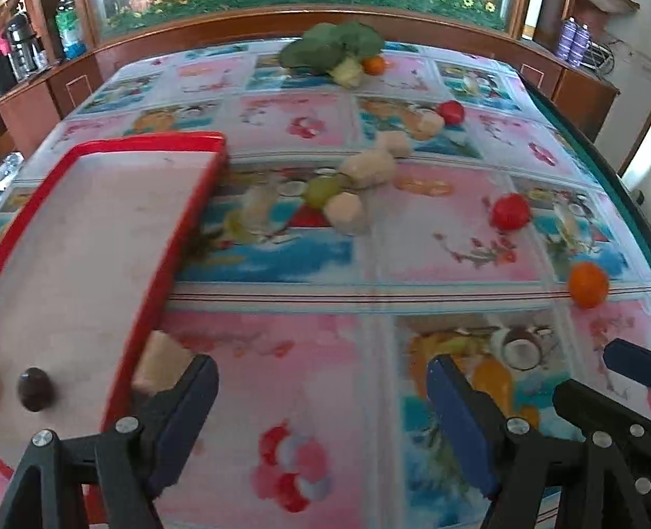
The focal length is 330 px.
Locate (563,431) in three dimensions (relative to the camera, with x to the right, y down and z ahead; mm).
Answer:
(146, 100, 138)

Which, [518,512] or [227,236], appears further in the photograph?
[227,236]

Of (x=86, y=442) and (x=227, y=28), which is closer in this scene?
(x=86, y=442)

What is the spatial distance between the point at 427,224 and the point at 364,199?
0.052 m

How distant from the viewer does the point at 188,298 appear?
19.0 cm

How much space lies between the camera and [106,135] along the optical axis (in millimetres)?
319

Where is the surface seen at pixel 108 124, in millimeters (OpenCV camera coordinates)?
(-291, -192, 337)

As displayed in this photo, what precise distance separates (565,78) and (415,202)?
4.401ft

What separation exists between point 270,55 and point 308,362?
477 mm

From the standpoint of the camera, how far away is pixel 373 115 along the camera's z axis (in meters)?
0.329

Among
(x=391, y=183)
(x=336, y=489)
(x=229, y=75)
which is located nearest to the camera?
(x=336, y=489)

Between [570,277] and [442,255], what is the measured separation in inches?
4.23

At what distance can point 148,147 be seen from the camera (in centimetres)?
26.1

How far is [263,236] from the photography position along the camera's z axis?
221 millimetres

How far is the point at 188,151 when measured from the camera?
26.2 centimetres

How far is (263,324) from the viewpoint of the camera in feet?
0.598

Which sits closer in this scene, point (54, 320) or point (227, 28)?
point (54, 320)

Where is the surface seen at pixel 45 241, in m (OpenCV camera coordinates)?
(-0.252, -0.023, 0.211)

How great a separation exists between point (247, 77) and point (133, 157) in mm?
220

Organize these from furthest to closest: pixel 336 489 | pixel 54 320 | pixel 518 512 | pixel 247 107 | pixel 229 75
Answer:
pixel 229 75, pixel 247 107, pixel 54 320, pixel 336 489, pixel 518 512

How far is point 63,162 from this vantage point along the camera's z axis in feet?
0.809

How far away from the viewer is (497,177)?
10.85 inches

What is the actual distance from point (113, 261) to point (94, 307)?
0.040 meters
